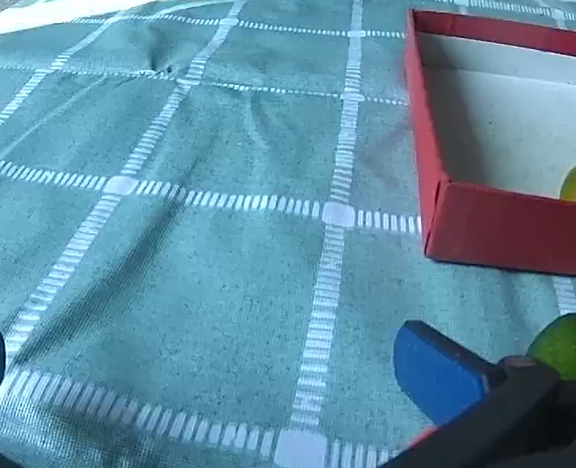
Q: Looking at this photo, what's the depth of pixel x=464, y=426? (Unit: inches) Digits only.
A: 3.2
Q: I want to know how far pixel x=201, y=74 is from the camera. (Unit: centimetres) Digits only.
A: 33.0
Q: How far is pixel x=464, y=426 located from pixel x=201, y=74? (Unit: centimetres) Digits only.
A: 28.7
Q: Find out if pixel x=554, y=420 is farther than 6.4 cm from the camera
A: Yes
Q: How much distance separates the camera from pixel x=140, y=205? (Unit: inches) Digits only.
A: 9.0
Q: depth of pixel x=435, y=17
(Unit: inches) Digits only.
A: 13.0
